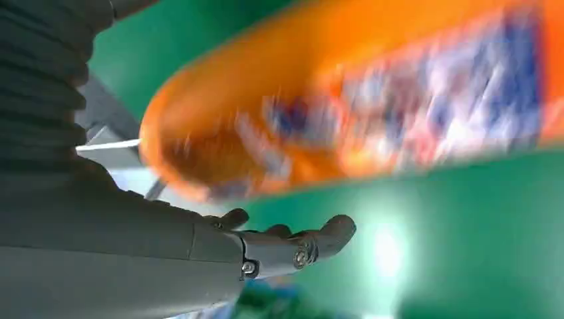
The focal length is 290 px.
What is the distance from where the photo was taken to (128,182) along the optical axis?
4.081 ft

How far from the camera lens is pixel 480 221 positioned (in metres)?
0.247

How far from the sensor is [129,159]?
6.222ft

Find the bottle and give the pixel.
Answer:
[372, 100]
